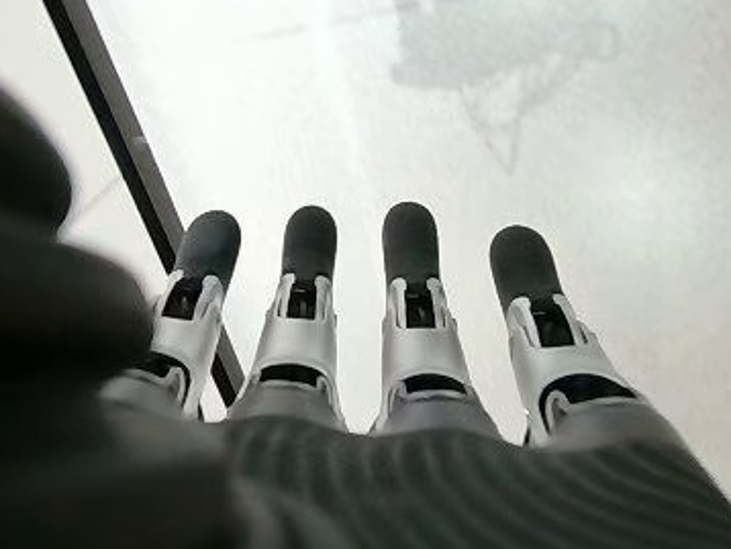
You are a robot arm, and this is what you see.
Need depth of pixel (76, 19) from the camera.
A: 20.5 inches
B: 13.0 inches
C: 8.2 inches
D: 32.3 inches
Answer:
A: 20.5 inches
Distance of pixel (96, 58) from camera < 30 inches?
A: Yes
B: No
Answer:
A: Yes
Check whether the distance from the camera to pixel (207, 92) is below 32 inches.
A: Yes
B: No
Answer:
A: Yes
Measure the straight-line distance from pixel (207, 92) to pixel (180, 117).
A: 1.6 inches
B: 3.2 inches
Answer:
A: 1.6 inches
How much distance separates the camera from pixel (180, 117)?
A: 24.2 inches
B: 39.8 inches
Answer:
A: 24.2 inches
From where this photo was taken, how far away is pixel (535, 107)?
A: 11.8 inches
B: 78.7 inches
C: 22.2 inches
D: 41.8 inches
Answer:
C: 22.2 inches
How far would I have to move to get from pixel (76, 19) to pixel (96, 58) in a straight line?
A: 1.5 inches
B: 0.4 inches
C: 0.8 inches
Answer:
A: 1.5 inches
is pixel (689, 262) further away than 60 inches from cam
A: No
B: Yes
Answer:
A: No
